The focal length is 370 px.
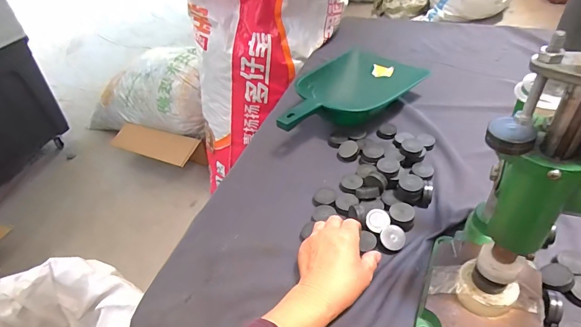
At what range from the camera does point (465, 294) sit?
0.383 meters

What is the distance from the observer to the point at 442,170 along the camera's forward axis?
577mm

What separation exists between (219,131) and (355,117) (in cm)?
52.5

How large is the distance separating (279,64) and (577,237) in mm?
702

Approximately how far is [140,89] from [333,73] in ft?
3.126

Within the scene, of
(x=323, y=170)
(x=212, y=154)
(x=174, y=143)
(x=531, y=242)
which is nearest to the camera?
(x=531, y=242)

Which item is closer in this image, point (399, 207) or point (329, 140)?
point (399, 207)

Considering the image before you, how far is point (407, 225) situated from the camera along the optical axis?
0.486 m

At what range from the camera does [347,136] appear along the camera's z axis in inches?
25.35

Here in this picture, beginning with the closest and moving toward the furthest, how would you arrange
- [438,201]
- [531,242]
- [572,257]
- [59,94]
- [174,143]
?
[531,242]
[572,257]
[438,201]
[174,143]
[59,94]

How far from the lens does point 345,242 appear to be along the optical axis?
411mm

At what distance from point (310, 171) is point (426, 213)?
188 millimetres

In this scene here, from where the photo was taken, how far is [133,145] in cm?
140.7

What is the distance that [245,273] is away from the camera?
0.458 m

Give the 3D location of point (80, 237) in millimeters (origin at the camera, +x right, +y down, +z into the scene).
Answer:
(-789, 279, 1404)

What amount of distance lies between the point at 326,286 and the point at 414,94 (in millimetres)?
492

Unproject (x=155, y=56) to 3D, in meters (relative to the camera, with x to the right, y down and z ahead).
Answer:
(-0.515, -0.411, 1.431)

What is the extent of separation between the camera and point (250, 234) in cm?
49.8

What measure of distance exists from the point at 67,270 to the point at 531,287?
74.4cm

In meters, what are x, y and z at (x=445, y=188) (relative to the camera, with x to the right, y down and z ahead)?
(0.231, 0.038, 0.542)

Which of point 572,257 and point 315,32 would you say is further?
point 315,32

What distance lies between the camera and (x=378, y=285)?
1.424 feet
